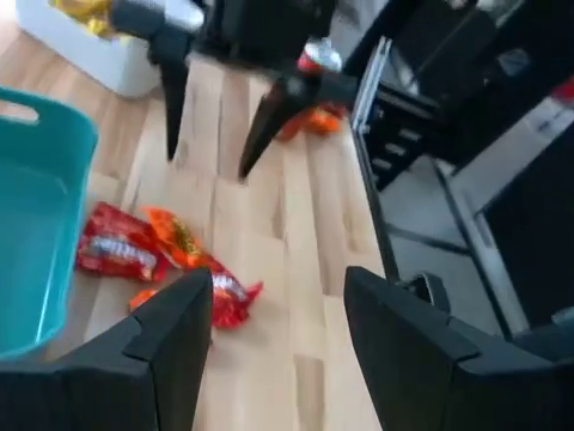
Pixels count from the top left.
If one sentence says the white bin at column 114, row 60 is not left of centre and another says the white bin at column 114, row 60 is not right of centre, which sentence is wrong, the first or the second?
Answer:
the first
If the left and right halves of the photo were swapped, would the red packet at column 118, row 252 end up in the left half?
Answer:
no
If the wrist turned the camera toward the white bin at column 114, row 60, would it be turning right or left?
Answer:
left
